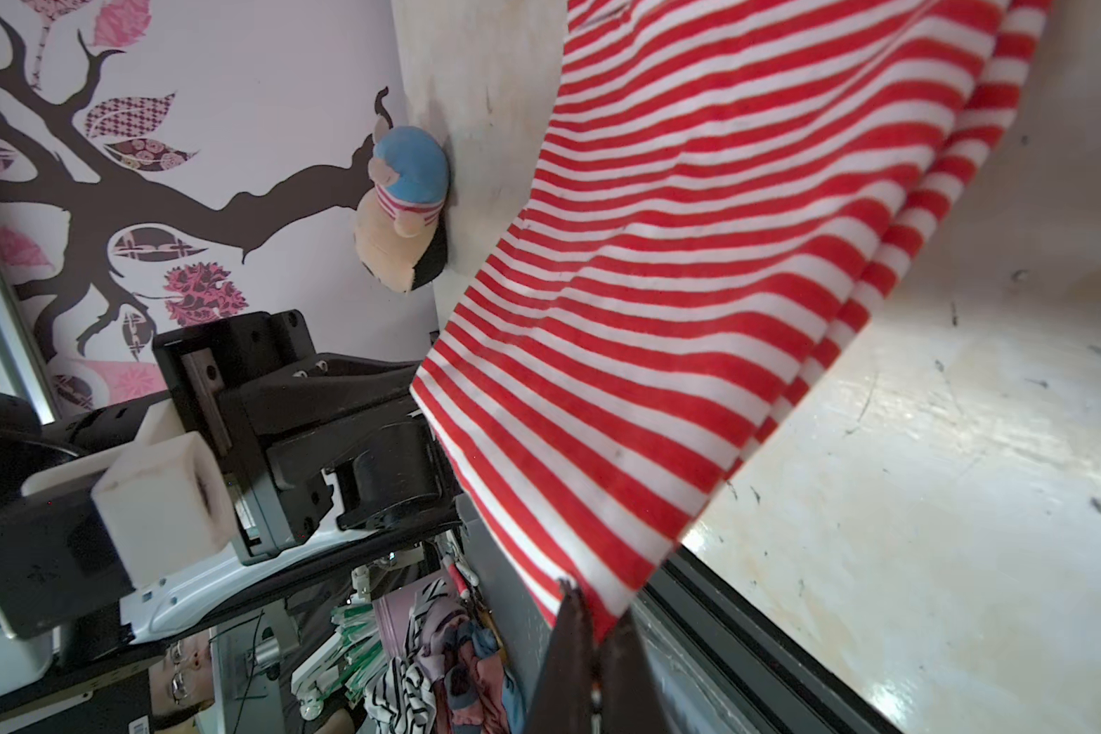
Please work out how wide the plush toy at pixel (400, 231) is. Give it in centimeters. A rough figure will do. Approx. 10 centimeters
